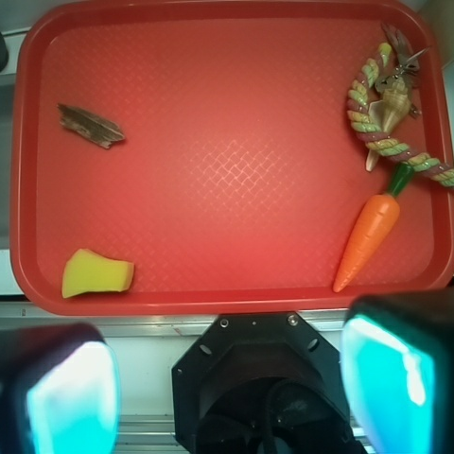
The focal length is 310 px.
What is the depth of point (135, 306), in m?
0.268
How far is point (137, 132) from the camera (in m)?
0.294
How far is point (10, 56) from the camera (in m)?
0.302
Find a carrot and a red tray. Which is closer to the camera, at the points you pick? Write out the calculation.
Carrot: pixel (369, 240), depth: about 26.8 cm
Red tray: pixel (228, 38), depth: about 30.1 cm
Compare the depths: 26.8 < 30.1
Closer to the camera: carrot
